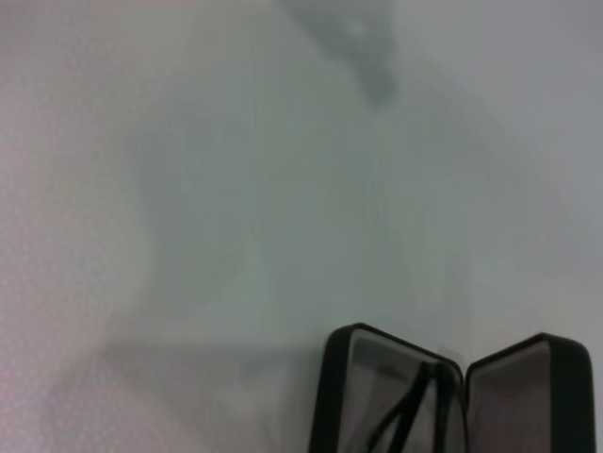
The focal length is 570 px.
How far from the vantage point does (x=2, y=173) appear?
15.1 centimetres
